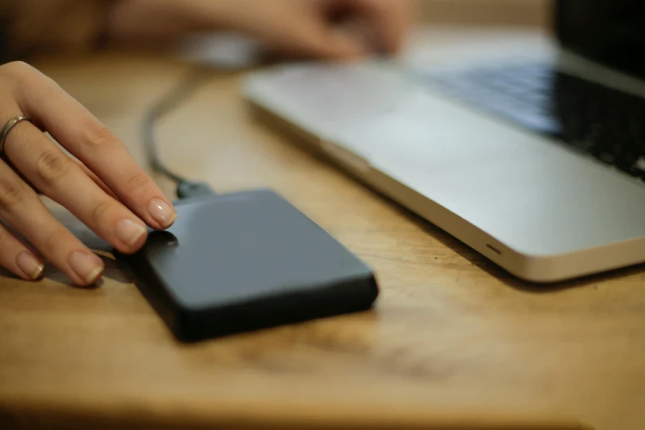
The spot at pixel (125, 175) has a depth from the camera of 382 mm.
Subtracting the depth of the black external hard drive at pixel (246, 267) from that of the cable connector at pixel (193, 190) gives 86 mm.
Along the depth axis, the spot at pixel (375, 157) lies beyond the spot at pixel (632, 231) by 82 mm.
